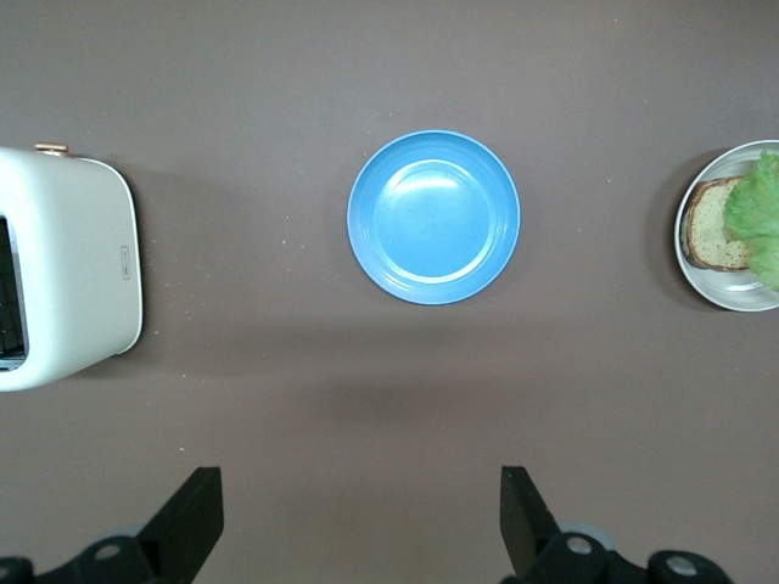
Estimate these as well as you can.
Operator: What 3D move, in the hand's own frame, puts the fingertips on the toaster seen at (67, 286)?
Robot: 11.6 inches left, 1.9 inches up, 11.0 inches forward
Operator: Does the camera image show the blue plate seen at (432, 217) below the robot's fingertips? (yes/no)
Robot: no
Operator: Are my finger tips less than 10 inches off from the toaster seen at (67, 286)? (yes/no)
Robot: no
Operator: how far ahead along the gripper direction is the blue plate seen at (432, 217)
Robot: ~16.1 inches
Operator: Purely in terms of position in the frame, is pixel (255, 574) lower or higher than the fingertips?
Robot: lower
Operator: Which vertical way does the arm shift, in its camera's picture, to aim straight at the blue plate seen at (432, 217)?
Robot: up
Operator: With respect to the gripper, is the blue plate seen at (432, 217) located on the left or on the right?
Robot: right
